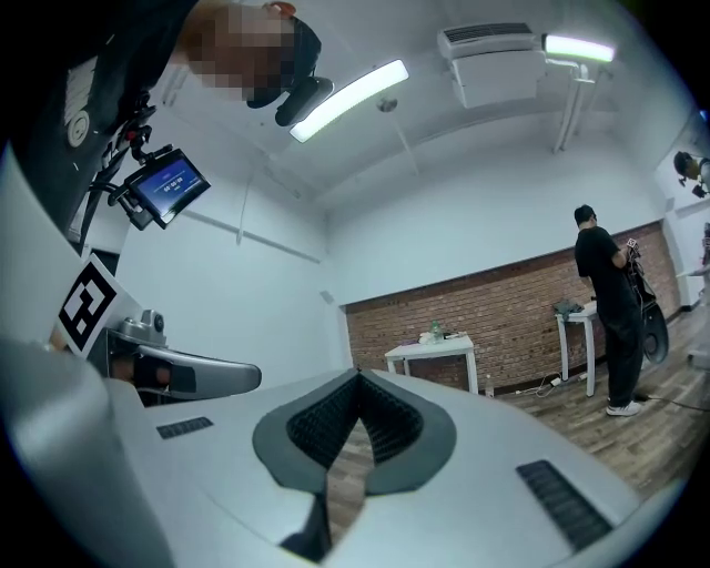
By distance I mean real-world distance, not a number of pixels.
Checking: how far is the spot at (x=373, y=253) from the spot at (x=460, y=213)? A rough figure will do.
About 127 centimeters.
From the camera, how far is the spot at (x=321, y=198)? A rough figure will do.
About 251 centimeters.
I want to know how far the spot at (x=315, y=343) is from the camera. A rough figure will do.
About 216 centimeters.
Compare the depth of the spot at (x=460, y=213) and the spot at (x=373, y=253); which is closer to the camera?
The spot at (x=460, y=213).
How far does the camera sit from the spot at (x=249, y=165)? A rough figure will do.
About 165 centimeters.
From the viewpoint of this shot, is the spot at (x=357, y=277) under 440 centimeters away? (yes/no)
Yes.
